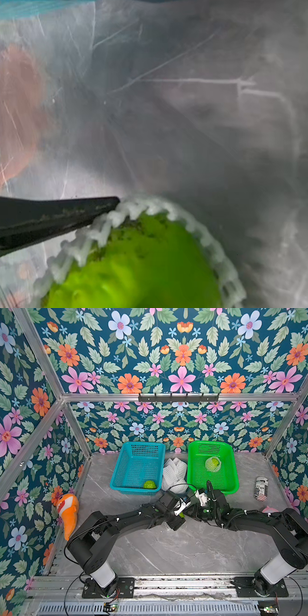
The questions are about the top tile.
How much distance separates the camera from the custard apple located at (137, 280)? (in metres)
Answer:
roughly 0.115 m
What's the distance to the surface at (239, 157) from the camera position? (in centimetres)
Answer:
roughly 15.0 cm
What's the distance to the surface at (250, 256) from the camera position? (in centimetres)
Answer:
roughly 14.7 cm
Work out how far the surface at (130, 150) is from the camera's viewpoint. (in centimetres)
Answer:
roughly 21.8 cm
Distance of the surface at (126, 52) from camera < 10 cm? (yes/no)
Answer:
no
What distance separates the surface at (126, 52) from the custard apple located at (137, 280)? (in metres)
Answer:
roughly 0.151 m
